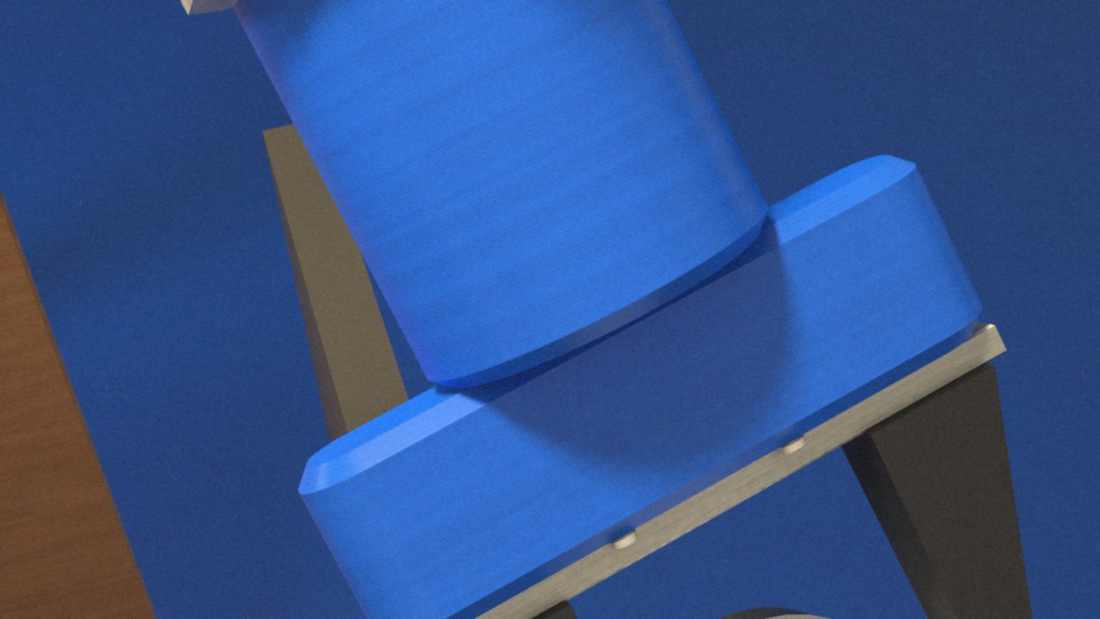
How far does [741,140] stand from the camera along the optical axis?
7.417ft

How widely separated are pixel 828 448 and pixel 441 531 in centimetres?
7.1

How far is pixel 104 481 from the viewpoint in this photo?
1123mm

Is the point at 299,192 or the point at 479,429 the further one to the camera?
the point at 299,192

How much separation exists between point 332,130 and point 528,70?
0.035m

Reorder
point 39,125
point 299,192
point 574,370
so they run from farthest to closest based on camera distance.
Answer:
point 39,125 → point 299,192 → point 574,370

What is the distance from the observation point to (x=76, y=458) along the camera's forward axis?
3.574 feet

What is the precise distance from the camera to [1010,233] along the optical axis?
2099 mm

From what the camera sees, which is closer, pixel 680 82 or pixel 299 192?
pixel 680 82

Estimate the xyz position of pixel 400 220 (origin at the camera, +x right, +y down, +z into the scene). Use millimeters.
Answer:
(-24, -14, 270)

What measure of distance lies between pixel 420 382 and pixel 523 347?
1710 mm

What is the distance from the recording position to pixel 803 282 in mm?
290

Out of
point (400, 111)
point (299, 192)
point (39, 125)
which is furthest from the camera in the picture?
point (39, 125)

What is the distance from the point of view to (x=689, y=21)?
97.17 inches

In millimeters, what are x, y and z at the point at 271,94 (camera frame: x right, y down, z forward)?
(-395, -306, 2394)

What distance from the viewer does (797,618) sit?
0.349 meters

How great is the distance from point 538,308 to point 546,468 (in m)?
0.032

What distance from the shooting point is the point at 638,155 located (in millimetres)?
265

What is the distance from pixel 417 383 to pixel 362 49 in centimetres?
171.6

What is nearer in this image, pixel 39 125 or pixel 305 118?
pixel 305 118

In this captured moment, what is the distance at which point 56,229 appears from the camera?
220.6 cm

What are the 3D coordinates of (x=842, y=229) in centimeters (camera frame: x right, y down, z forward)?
(5.0, -1.4, 29.0)

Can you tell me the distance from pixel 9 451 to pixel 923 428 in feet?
2.870
